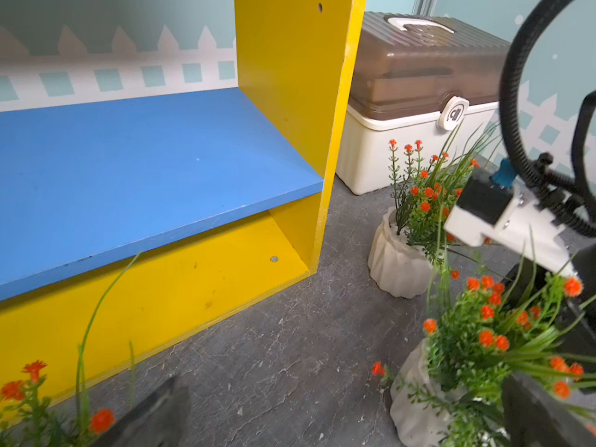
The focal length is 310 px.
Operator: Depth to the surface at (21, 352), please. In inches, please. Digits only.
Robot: 12.3
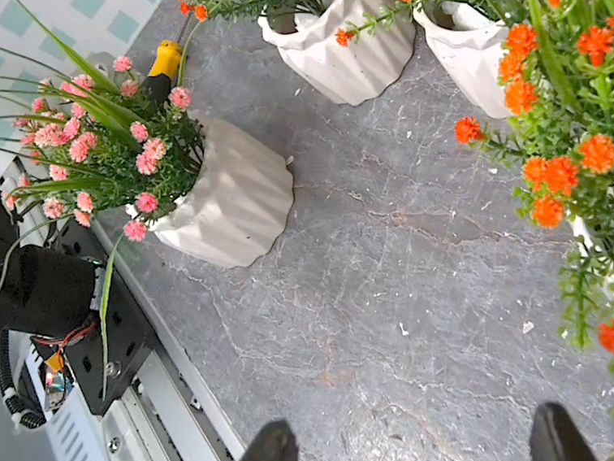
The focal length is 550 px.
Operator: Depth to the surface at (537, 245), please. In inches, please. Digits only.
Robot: 11.3
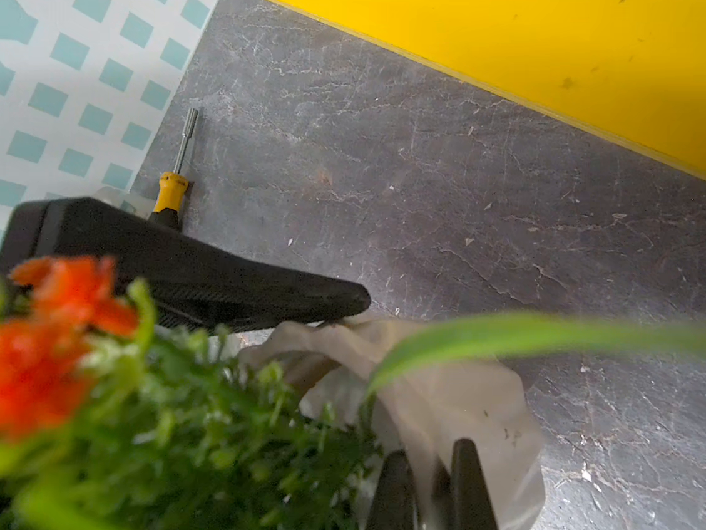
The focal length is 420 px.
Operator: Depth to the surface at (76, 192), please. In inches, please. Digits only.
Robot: 24.6
